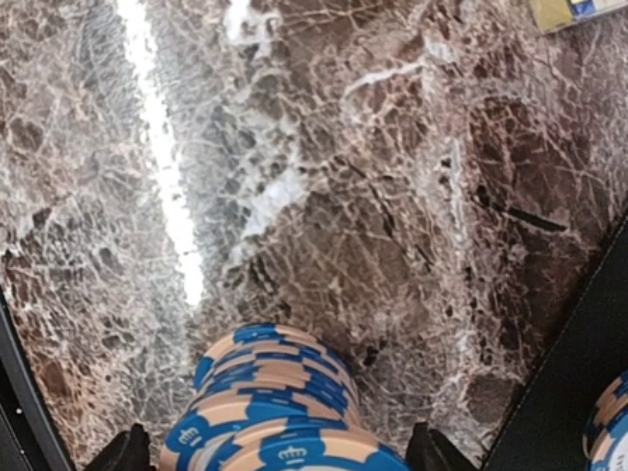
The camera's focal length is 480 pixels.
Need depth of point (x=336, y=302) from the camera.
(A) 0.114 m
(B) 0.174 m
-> A
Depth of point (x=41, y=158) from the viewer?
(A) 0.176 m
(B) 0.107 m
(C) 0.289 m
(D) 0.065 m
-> B
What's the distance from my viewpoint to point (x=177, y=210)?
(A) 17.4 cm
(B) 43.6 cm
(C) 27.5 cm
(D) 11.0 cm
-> D
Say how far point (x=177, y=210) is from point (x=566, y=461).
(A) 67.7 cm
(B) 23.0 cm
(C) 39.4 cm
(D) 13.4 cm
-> D
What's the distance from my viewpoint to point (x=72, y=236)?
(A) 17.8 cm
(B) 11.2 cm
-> B
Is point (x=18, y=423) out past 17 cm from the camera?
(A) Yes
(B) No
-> B
